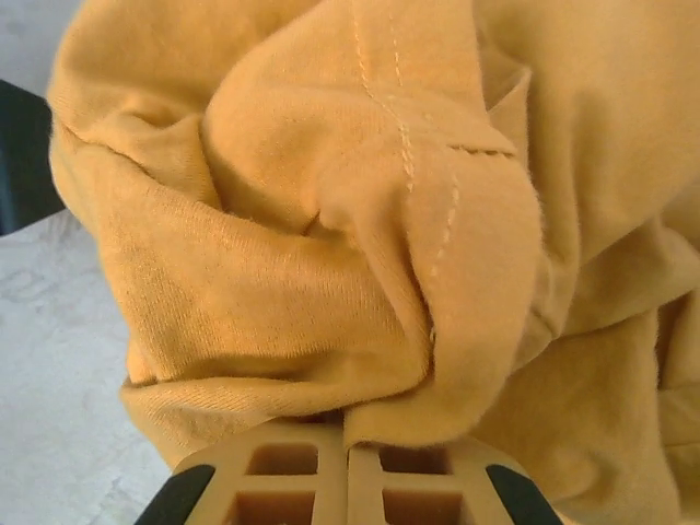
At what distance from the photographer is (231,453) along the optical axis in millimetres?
67

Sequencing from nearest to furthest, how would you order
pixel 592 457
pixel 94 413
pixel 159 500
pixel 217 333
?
pixel 159 500, pixel 217 333, pixel 592 457, pixel 94 413

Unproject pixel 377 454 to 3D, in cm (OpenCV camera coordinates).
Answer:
(0.5, 3.1, 6.9)

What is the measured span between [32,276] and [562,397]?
29.1cm

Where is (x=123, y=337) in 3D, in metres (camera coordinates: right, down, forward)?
(-0.123, 0.042, 0.234)

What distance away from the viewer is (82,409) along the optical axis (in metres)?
0.238

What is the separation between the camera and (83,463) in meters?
0.234

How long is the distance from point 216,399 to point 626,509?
117mm

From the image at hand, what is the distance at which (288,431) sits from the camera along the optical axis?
0.243 feet

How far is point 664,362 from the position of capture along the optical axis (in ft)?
0.440

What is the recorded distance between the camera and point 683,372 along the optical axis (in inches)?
5.13

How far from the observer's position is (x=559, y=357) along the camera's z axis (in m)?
0.130

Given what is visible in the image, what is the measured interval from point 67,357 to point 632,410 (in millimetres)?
272

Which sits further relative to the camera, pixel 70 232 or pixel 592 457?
pixel 70 232

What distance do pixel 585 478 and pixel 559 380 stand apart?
2.6 centimetres

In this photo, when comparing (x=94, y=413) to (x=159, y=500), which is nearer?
(x=159, y=500)

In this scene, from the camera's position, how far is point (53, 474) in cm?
24.1
